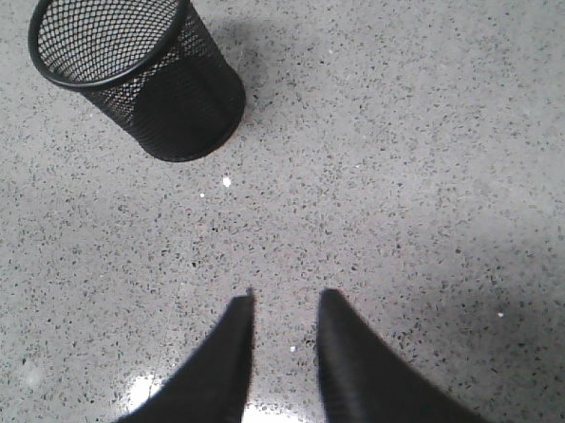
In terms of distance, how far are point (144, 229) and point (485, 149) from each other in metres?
0.212

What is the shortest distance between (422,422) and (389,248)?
0.200 meters

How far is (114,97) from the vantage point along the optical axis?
23.4cm

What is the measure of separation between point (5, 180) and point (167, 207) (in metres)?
0.135

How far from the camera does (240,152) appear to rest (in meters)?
0.302

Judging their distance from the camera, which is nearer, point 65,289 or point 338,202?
point 338,202

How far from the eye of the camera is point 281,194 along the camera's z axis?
0.285m

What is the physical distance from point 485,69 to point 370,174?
94 millimetres

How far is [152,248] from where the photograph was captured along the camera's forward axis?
11.61 inches

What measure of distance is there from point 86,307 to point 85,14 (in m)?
0.176

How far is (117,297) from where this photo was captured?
0.290 metres

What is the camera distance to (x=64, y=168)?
1.093ft

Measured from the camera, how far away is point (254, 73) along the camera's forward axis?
12.59 inches

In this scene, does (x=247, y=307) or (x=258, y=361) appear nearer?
(x=247, y=307)

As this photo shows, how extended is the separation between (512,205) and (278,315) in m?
0.140

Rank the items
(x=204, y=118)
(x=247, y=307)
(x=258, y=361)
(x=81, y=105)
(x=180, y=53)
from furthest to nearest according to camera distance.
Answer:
(x=81, y=105), (x=204, y=118), (x=258, y=361), (x=180, y=53), (x=247, y=307)

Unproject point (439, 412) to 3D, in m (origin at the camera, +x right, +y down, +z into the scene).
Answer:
(0.022, 0.028, 0.065)

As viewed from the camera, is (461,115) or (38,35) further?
(461,115)

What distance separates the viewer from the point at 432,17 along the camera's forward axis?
0.981 ft

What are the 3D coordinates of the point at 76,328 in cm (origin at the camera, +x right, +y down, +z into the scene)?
(-12.6, 7.2, 29.0)

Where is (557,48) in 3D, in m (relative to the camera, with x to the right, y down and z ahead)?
(0.161, -0.095, 0.271)

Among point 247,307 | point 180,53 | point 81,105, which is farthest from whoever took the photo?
point 81,105

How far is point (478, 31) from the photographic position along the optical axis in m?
0.288
